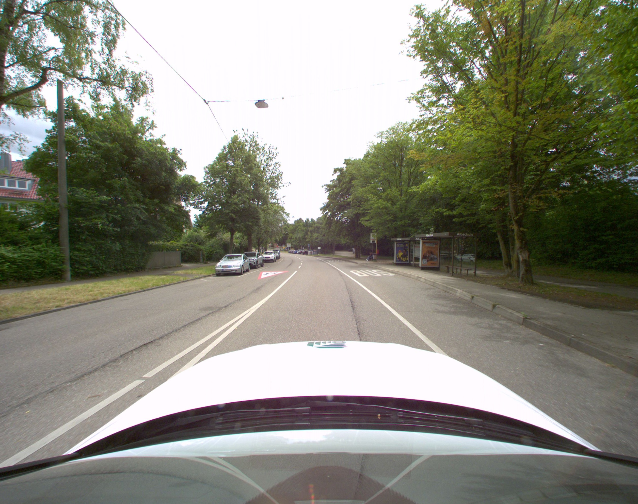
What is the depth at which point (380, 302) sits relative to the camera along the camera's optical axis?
6.95 m

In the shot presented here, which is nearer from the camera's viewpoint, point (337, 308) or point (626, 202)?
point (337, 308)

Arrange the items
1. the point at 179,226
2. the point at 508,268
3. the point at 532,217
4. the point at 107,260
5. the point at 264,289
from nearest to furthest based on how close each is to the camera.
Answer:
the point at 264,289, the point at 508,268, the point at 107,260, the point at 532,217, the point at 179,226

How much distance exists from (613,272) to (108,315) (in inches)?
807

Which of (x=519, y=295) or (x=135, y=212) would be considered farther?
(x=135, y=212)

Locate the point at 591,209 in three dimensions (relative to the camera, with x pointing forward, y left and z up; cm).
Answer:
(1329, -1490, 225)

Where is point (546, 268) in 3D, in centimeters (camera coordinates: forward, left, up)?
(1461, -1362, -106)

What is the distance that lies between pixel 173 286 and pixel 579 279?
1928 cm

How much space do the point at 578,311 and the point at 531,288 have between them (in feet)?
10.6

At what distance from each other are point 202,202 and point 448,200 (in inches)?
888

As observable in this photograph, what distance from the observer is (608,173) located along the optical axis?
13926 millimetres

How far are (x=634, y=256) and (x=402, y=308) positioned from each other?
1288 cm

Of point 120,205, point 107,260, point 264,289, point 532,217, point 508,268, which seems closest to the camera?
point 264,289

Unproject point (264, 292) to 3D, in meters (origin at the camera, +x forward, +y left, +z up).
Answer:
(8.96, 2.19, -1.55)

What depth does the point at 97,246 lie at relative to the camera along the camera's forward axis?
1270cm

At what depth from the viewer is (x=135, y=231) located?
14930 mm

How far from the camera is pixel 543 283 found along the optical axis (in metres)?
9.50

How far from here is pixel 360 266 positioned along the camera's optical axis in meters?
20.8

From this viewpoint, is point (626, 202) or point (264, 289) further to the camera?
point (626, 202)

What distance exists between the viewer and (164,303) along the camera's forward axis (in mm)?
7366

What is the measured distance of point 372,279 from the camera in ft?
39.0

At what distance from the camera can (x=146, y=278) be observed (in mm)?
11939

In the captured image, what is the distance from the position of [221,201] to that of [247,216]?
315 cm
